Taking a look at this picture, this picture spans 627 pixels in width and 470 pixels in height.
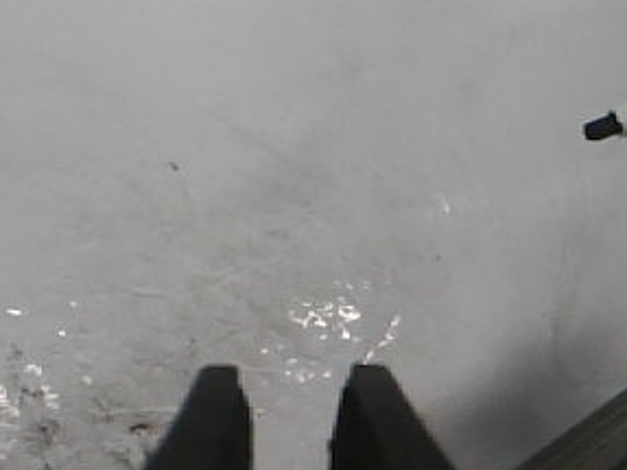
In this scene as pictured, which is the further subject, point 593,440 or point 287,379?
point 593,440

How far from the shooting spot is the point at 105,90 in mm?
282

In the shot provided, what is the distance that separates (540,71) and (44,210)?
0.20 metres

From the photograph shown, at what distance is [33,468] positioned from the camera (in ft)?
0.83

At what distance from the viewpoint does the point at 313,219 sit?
0.32 meters

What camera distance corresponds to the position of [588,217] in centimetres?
39.6

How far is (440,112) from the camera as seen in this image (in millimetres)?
360

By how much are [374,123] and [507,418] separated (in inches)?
4.05

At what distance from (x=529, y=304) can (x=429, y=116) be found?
0.07 m

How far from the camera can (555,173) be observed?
0.39 meters

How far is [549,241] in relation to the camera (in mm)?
381

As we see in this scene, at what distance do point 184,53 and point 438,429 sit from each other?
13.6 cm

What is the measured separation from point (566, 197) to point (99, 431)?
20.0 cm

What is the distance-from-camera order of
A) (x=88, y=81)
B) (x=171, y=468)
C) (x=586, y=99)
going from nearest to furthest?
(x=171, y=468)
(x=88, y=81)
(x=586, y=99)

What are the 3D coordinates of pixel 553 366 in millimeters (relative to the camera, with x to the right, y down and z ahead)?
(81, 43, 369)

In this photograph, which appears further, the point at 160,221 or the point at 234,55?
the point at 234,55

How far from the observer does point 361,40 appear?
344 mm

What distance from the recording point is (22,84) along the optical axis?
268mm

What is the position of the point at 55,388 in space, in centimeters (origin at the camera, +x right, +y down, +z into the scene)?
(-6.1, 3.6, 26.1)

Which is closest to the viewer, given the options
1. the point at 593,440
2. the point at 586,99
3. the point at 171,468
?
the point at 171,468

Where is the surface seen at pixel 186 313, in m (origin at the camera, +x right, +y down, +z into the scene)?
(-0.033, 0.021, 0.286)

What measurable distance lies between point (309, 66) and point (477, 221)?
3.15 inches
